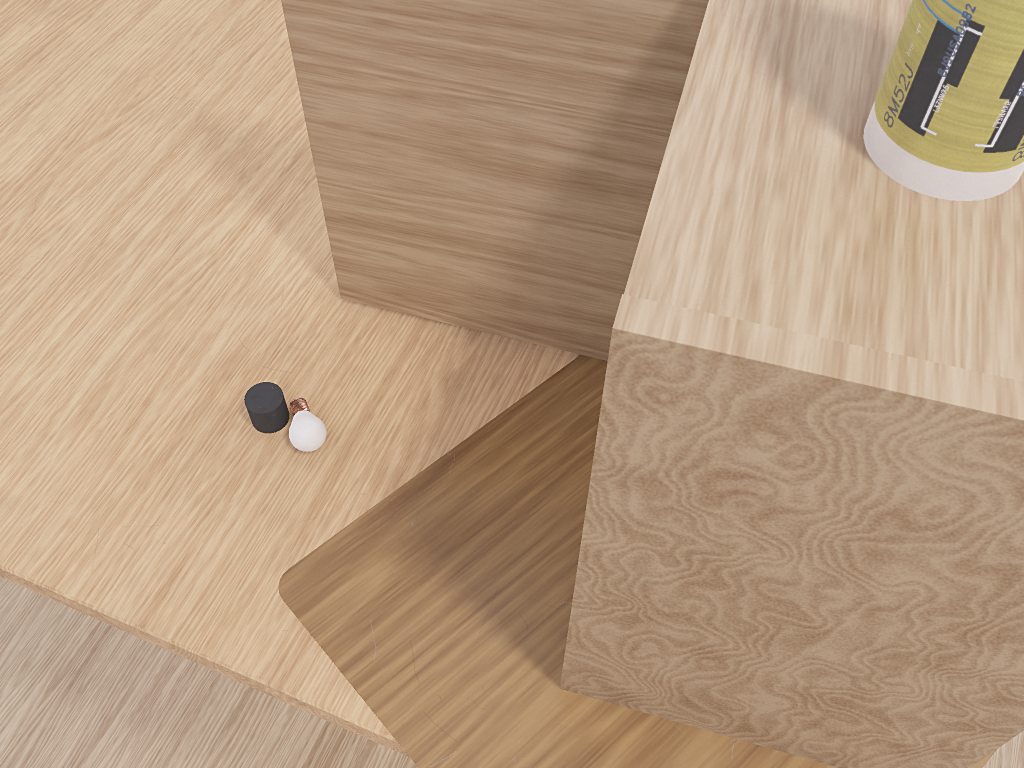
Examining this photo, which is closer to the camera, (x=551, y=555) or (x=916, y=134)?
(x=916, y=134)

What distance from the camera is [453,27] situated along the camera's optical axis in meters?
0.603

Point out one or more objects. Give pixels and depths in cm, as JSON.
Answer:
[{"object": "bulb", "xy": [305, 427], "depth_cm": 75.0}]

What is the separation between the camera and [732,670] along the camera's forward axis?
1.827 ft

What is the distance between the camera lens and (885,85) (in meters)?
0.388

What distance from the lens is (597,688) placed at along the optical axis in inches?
25.20

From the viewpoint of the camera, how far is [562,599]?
0.698 meters

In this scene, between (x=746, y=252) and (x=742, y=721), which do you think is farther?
(x=742, y=721)

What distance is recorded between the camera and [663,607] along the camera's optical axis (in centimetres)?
51.8

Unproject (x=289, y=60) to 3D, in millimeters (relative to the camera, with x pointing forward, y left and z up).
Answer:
(1063, 241, 351)

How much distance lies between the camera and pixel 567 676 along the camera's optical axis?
63.8 cm

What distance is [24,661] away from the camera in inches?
64.00

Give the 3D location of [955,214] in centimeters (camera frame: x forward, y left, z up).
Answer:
(38.6, -17.5, 6.7)

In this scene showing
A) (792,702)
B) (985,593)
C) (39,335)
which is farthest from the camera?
(39,335)

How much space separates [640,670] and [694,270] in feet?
1.033

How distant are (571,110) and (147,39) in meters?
0.666

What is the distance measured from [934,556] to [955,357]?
105mm

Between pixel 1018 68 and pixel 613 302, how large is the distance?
17.08 inches
